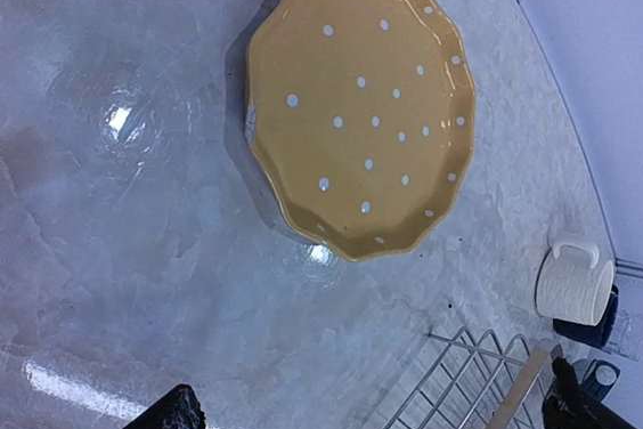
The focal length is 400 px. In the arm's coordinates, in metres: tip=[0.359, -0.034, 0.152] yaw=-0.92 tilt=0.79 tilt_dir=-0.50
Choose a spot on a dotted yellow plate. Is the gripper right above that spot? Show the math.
Dotted yellow plate: pixel (360, 87)
Going straight down, the gripper lands at: (186, 275)
Offset right in the image ≈ 0.114 m
Offset up in the image ≈ 0.102 m
Image right, in the arm's axes = (cos(yaw), sin(yaw)) = (cos(-0.92), sin(-0.92)) = (0.606, -0.796)
Image up, in the arm's axes = (-sin(yaw), cos(yaw)) = (0.796, 0.606)
Move = offset right × image right + offset up × image up = 0.114 × (0.606, -0.796) + 0.102 × (0.796, 0.606) = (0.150, -0.029) m
New position = tip + move = (0.359, -0.034) + (0.150, -0.029) = (0.509, -0.063) m
Distance to move = √(0.150² + (-0.029)²) = 0.153 m
Lined up (within 0.02 m)? 0.153 ≥ 0.02, so no
